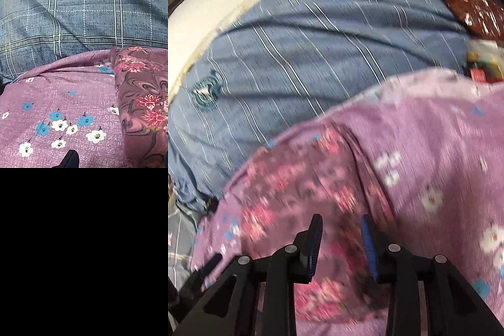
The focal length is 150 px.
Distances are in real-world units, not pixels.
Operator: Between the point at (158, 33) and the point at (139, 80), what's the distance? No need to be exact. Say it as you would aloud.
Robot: nineteen centimetres
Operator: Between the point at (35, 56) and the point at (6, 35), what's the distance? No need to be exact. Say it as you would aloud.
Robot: thirteen centimetres
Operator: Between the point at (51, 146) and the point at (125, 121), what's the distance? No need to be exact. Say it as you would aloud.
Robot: eleven centimetres
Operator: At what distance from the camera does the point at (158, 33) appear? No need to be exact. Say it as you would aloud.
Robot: thirty-two centimetres
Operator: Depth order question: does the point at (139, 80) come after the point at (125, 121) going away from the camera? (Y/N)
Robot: Y
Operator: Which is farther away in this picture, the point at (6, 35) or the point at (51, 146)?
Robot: the point at (6, 35)
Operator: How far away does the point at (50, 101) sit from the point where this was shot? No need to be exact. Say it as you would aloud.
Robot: twenty-eight centimetres
